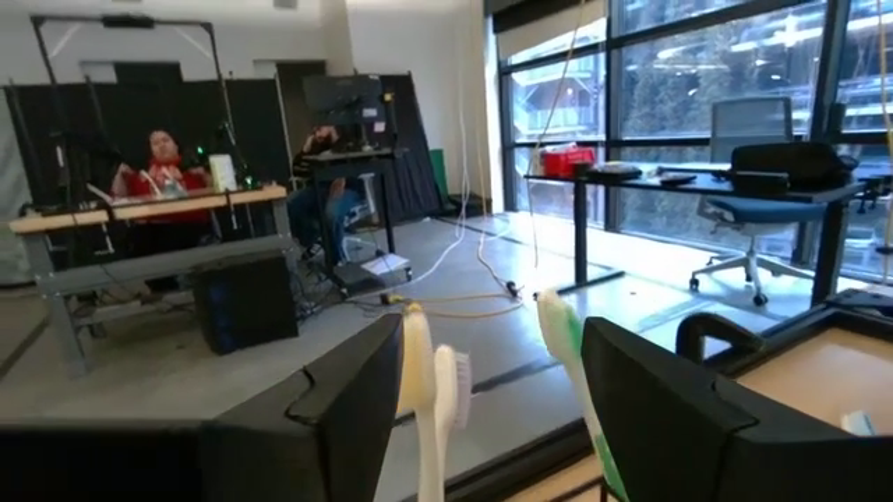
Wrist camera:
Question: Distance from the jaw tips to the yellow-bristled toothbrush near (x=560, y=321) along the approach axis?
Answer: 54 millimetres

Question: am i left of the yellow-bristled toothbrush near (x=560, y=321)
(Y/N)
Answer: Y

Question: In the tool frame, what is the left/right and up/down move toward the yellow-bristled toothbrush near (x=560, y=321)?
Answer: 31 millimetres to the right, 26 millimetres down

